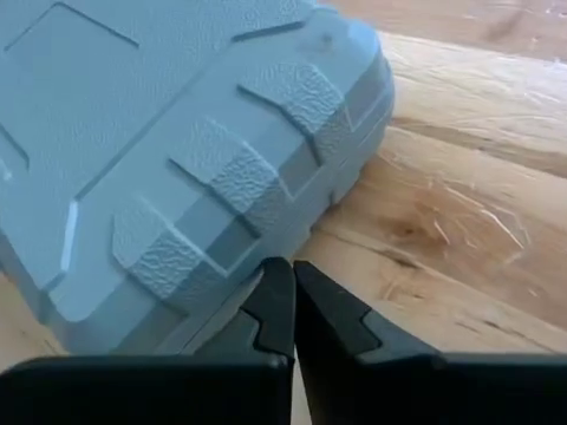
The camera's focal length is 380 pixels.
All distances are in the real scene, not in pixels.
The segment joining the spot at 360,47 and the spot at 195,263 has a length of 6.9 centimetres.
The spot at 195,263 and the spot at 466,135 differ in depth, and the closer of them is the spot at 195,263.
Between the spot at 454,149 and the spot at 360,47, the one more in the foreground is the spot at 360,47.
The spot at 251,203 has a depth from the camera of 9.0 centimetres.
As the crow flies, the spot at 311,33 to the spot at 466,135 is 6.6 centimetres.
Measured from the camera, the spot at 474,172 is 12.8 centimetres away.
